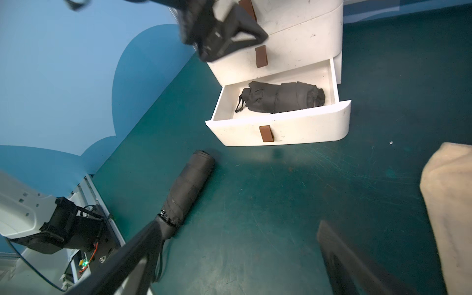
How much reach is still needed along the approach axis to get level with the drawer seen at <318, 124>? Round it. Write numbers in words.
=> twenty centimetres
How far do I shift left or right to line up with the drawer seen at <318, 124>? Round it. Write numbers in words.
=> right: fourteen centimetres
